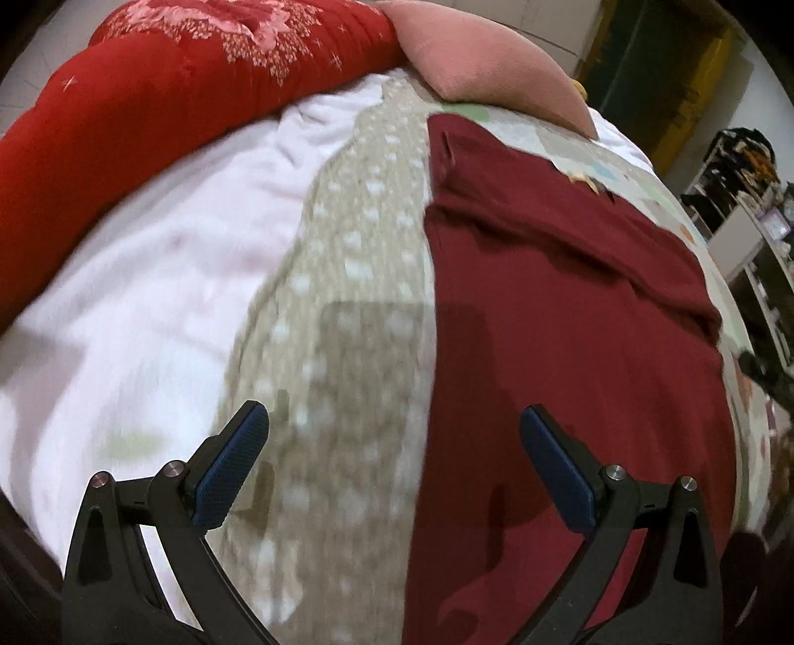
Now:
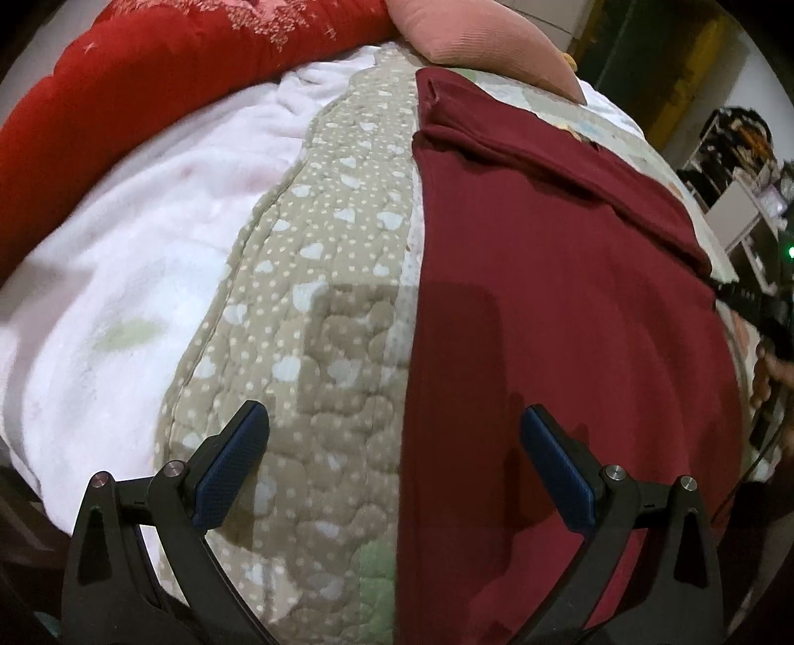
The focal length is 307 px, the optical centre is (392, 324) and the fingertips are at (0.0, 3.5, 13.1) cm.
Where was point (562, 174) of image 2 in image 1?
[584, 250]
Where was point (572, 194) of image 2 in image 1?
[592, 269]
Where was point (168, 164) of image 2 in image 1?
[156, 229]
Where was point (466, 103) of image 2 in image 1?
[482, 163]
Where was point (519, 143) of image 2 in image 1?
[539, 212]
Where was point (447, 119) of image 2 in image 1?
[463, 188]
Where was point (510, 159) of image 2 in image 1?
[530, 234]
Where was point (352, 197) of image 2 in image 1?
[357, 295]
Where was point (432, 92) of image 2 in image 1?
[447, 150]
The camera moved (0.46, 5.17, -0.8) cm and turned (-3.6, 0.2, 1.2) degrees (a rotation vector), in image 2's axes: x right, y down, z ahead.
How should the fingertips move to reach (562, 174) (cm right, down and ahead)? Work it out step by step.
Match in image 1: (584, 250)
Lens distortion: too large to triangulate
Depth by eye ~ 20.4 cm
Right of the camera ~ 14.2 cm
Down from the camera ~ -12.5 cm
From the fingertips = (right, down, depth) - fingertips = (14.2, -12.5, 20.4) - (0.0, 3.5, 13.1) = (14.2, -16.0, 7.3) cm
Between the fingers? no
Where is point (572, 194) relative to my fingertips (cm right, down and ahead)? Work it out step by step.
Match in image 1: (592, 269)
Lens distortion: too large to triangulate
Depth by eye ~ 21.2 cm
Right of the camera ~ 15.4 cm
Down from the camera ~ -11.2 cm
From the fingertips = (right, down, depth) - fingertips = (15.4, -11.2, 21.2) - (0.0, 3.5, 13.1) = (15.4, -14.7, 8.1) cm
Between the fingers? no
